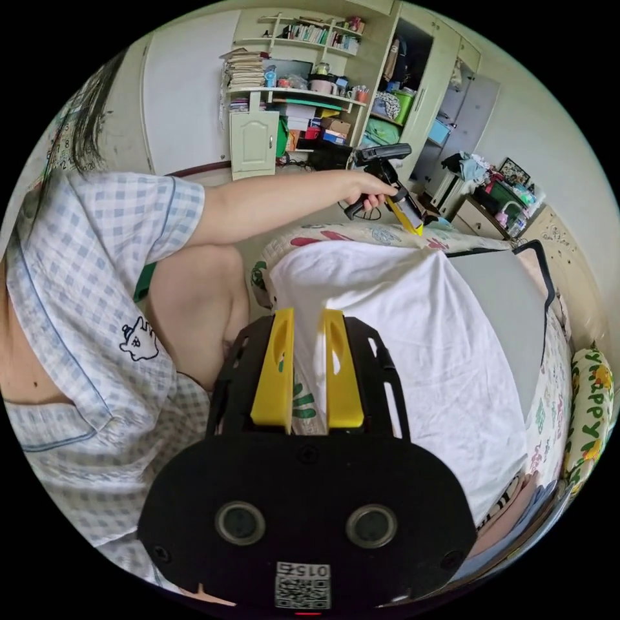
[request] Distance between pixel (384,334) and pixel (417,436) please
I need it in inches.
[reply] 5.5 inches
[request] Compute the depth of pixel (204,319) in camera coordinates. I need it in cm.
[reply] 29.1 centimeters
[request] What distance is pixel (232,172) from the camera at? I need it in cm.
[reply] 142.5 centimeters
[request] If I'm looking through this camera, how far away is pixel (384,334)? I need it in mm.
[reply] 221 millimeters
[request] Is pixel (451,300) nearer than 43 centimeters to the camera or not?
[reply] Yes
